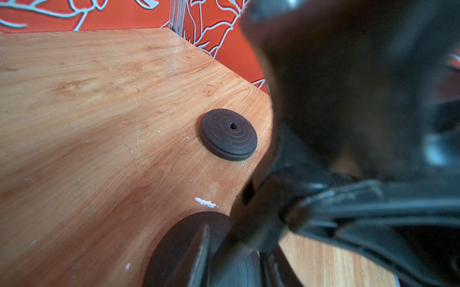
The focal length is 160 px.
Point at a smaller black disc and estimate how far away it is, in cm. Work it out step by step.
Location: (227, 132)
Edges: (201, 121), (255, 148)
Span in the image = sqrt((255 - 201)^2 + (148 - 121)^2) = 60 px
Real span: about 10.4 cm
Depth = focal length * real span / span in the image = 160 * 10.4 / 60 = 27.7 cm
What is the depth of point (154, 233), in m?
0.166
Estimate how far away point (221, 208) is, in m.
0.209
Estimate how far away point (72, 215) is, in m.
0.151
